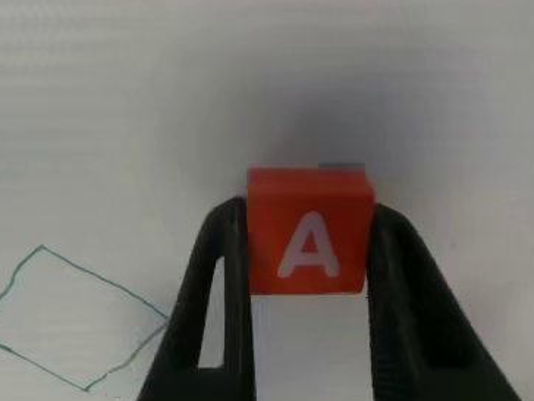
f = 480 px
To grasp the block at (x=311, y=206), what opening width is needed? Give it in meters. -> About 0.028 meters
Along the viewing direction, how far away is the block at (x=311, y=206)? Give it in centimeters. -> About 10.9 centimeters
